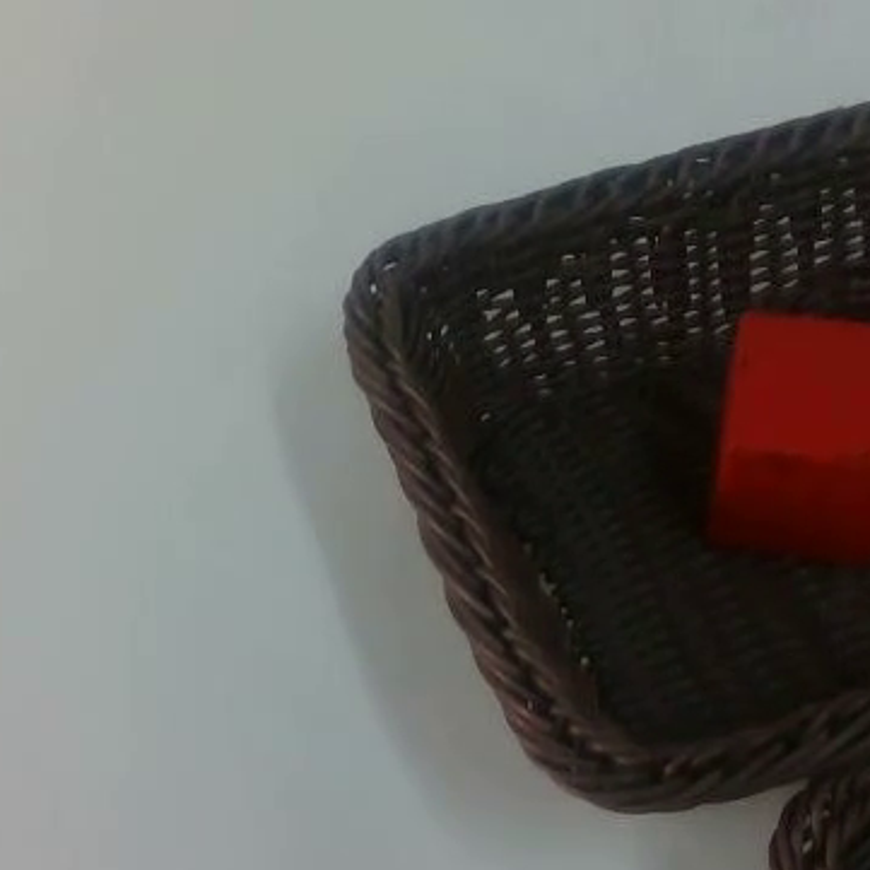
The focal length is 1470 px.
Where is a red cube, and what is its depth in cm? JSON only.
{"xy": [820, 410], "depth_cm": 39.9}
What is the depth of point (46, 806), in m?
0.412
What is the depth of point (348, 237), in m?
0.519
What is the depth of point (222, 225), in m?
0.520
